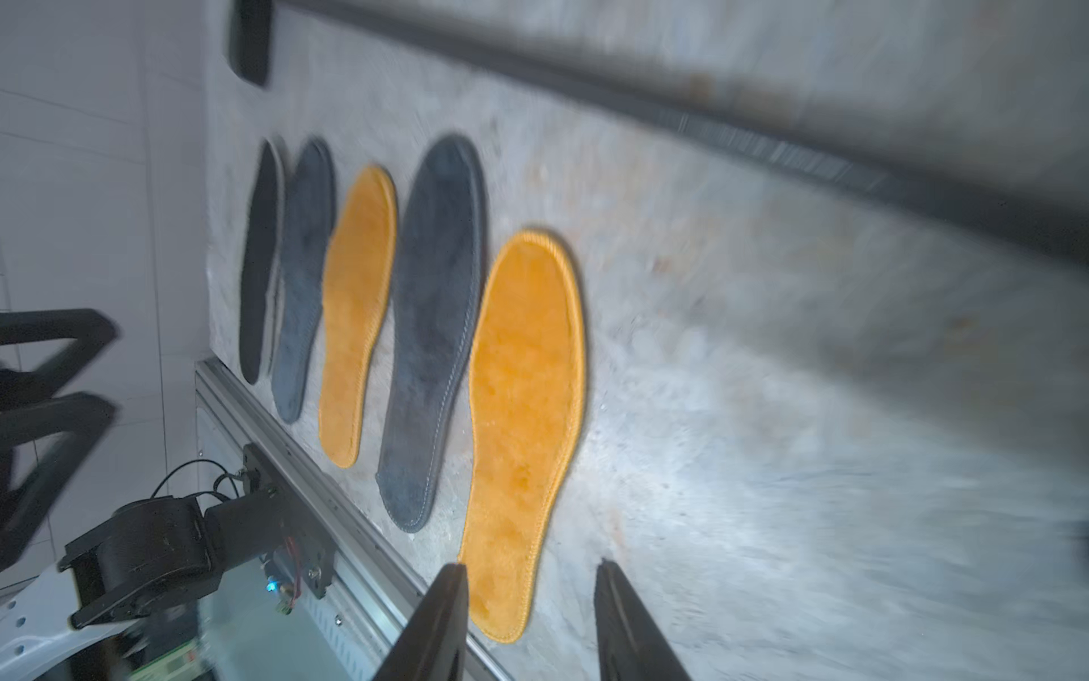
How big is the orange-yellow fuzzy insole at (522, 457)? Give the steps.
Actual size ≈ 23.6 cm
Edges: (513, 641), (535, 232)
Size in pixels = √((535 − 513)² + (641 − 232)²) = 410 px
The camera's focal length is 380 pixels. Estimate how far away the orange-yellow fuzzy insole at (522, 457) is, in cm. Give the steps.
Depth = focal length × actual size ÷ size in pixels = 380 × 23.6 ÷ 410 = 21.9 cm
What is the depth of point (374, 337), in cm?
30.2
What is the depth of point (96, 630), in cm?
30.7
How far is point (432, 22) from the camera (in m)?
0.228
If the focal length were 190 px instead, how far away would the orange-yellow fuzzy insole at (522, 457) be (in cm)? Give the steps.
Depth = focal length × actual size ÷ size in pixels = 190 × 23.6 ÷ 410 = 10.9 cm
